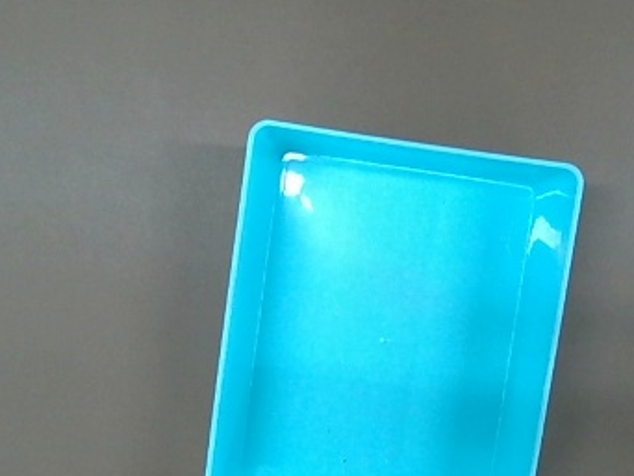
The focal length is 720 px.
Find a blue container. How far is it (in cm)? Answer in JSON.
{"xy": [382, 362], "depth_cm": 62.6}
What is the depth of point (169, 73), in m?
0.600
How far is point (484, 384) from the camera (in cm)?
63.0
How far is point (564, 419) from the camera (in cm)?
63.6
